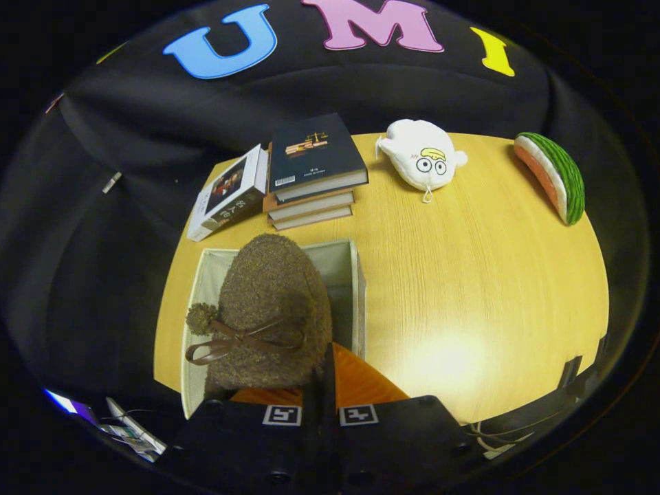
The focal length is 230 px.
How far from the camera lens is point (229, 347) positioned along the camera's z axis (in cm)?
9.9

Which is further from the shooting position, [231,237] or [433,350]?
[231,237]

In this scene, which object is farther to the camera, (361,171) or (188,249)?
(188,249)

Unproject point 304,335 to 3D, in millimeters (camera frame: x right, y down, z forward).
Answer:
(-13, 54, 111)

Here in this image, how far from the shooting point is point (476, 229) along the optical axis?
1.212 ft

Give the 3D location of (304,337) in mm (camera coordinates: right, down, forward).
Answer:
(-13, 55, 110)

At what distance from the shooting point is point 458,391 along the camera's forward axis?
0.789 ft

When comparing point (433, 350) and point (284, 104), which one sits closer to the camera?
point (433, 350)

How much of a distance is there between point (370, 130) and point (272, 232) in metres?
0.515

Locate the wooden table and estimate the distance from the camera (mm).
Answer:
(481, 274), 328 mm

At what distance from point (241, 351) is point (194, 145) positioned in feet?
2.816

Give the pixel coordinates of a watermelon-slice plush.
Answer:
(553, 176)

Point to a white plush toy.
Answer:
(423, 161)

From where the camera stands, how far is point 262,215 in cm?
51.0

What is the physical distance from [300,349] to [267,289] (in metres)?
0.045

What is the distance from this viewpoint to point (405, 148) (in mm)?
386

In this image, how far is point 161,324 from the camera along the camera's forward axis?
1.427 ft

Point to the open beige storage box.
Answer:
(351,274)

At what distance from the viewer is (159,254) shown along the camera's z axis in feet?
2.688

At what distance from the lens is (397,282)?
1.193 feet

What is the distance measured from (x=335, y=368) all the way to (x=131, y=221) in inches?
41.69
